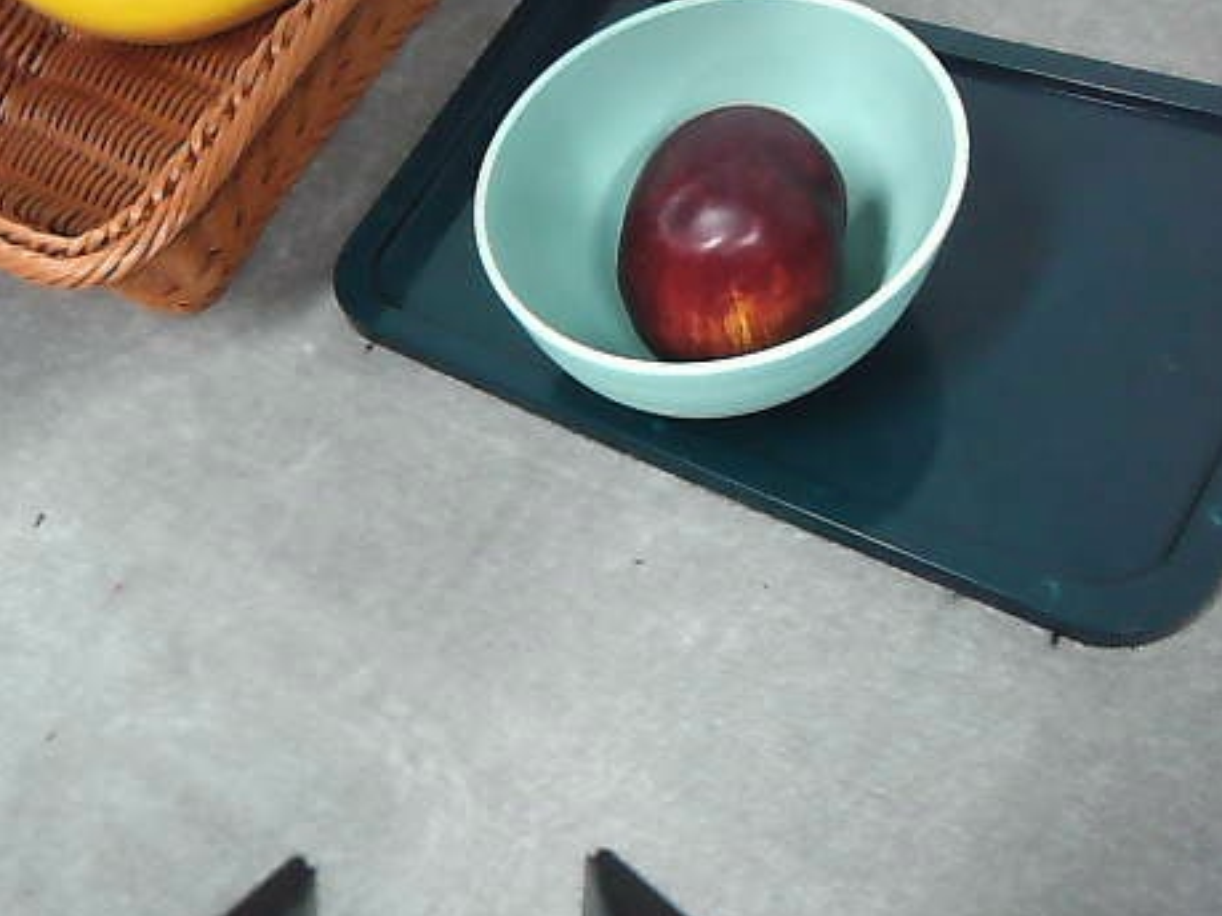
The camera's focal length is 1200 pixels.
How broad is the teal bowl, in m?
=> 0.118 m
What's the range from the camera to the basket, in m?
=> 0.444 m
